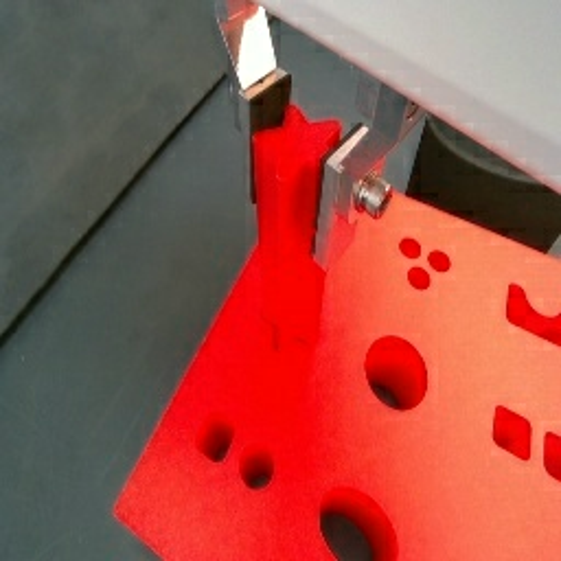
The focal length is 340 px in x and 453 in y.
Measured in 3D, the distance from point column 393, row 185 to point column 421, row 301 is 0.150 m.
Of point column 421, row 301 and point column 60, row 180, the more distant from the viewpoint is point column 60, row 180.
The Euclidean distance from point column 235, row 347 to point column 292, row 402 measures 0.042 m.
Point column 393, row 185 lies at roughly 0.341 m from the camera.
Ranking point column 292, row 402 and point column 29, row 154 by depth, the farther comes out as point column 29, row 154.
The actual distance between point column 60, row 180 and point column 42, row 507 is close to 0.196 m.
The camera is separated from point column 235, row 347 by 0.206 m.
